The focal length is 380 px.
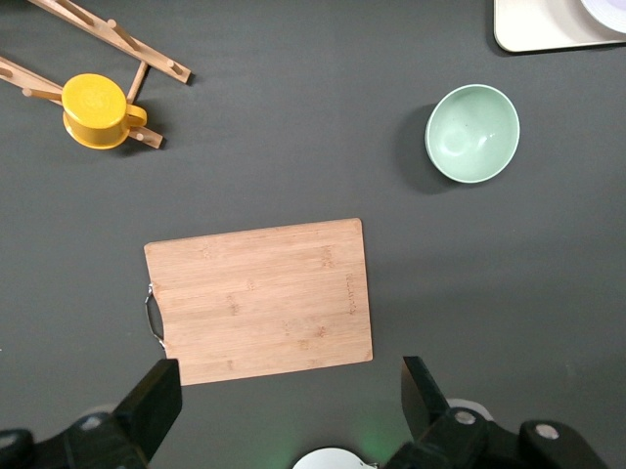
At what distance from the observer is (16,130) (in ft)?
1.760

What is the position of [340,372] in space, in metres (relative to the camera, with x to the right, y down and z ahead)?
(0.042, 0.227, 0.640)

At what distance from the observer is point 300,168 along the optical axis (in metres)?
0.572

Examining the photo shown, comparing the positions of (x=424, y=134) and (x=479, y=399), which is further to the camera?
(x=479, y=399)

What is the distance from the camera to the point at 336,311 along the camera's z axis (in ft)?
1.995

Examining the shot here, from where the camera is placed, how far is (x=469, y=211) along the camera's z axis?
23.65 inches

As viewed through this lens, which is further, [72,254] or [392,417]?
[392,417]

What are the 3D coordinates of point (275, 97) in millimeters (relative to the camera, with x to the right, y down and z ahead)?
(-59, -206, 551)

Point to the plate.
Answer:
[608,11]

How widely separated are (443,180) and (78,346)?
0.637 m

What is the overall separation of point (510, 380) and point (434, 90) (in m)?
0.511

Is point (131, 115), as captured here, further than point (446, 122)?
No

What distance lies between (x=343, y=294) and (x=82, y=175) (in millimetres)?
431

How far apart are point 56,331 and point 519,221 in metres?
0.762

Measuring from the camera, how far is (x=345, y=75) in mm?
552

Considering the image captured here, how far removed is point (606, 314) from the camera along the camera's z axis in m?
0.652

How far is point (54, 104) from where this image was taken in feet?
1.751

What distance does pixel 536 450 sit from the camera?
9.0cm
